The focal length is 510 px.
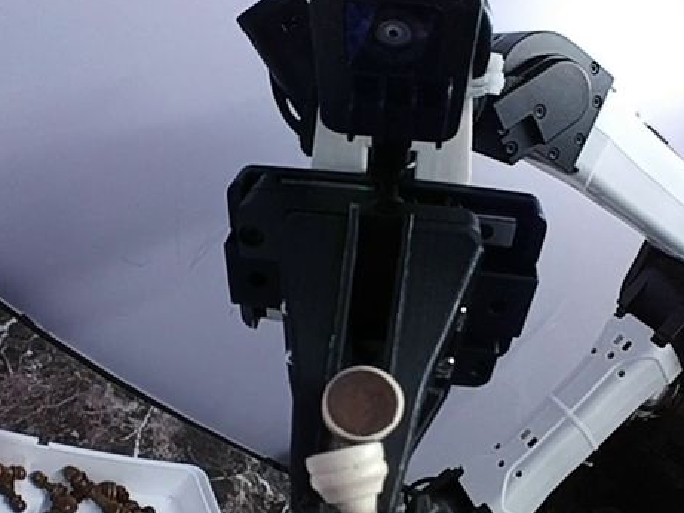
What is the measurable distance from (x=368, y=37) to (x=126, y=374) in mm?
557

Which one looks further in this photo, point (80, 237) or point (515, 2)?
point (80, 237)

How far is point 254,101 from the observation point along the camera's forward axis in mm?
499

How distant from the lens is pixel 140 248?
1.724 feet

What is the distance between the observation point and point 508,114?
0.687 ft

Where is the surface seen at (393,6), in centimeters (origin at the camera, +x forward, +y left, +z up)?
(9.3, -1.0, 5.0)

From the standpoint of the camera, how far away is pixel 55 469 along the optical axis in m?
0.316

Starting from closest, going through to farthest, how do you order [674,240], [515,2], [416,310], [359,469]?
[359,469], [416,310], [674,240], [515,2]

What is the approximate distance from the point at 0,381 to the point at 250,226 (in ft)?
1.217

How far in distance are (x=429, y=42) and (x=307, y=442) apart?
0.290ft

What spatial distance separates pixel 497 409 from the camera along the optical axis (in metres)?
0.609

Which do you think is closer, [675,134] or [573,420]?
[573,420]

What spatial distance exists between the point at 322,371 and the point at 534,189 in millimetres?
491

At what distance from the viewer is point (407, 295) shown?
0.400ft

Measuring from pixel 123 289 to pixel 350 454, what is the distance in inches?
19.99

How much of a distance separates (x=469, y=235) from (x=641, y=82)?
0.537m

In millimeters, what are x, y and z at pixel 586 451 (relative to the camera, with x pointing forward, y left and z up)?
(339, -186, -150)

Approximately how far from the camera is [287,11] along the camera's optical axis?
0.188 m

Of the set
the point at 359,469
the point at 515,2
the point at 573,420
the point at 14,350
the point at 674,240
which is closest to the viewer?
the point at 359,469

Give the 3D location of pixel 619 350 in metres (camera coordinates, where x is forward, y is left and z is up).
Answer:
(0.347, -0.213, -0.073)

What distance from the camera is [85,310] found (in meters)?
0.533

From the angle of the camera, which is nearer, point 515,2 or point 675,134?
point 515,2

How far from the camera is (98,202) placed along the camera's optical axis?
51.1cm
